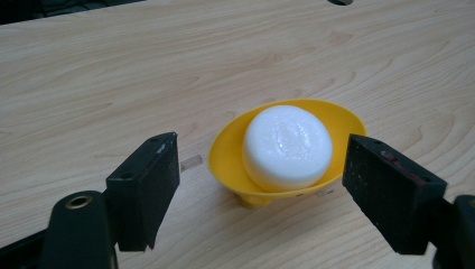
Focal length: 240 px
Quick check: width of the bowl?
approx. 2.9 inches
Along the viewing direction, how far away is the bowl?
approx. 7.2 inches
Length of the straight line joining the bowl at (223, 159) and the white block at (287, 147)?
approx. 1.9 inches
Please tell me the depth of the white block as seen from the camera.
approx. 6.7 inches
